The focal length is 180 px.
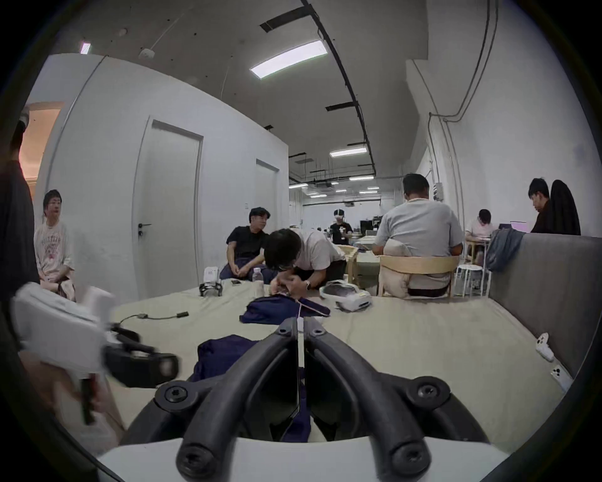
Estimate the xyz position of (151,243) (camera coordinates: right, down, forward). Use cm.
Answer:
(-168.7, 2.7, 155.7)

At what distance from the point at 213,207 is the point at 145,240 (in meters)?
1.08

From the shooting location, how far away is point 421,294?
88.1 centimetres

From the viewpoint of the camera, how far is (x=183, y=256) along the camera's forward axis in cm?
195.0

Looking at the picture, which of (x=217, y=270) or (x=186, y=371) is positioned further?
(x=217, y=270)

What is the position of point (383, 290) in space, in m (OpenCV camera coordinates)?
(0.563, 0.335, 1.105)

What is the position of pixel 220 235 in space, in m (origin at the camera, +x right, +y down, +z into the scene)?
(-1.182, -0.089, 2.457)

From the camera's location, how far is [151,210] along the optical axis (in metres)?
1.54

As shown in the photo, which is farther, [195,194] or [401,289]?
[195,194]

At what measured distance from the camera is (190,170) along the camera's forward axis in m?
1.98

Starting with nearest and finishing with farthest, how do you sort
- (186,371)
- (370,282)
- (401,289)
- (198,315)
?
(186,371) < (198,315) < (401,289) < (370,282)

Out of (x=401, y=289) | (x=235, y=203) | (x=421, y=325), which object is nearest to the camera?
(x=421, y=325)

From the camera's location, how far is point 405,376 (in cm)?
33.0

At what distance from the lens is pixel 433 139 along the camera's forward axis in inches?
113.78

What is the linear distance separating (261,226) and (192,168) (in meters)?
1.32

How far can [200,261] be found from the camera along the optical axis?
2149 millimetres

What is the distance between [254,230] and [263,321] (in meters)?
1.40

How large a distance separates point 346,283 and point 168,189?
218.8 cm

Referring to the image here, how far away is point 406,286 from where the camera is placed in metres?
0.91

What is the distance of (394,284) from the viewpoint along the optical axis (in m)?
0.95

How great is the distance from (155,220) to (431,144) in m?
5.45

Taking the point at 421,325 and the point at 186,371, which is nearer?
the point at 186,371

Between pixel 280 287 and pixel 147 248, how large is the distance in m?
1.64
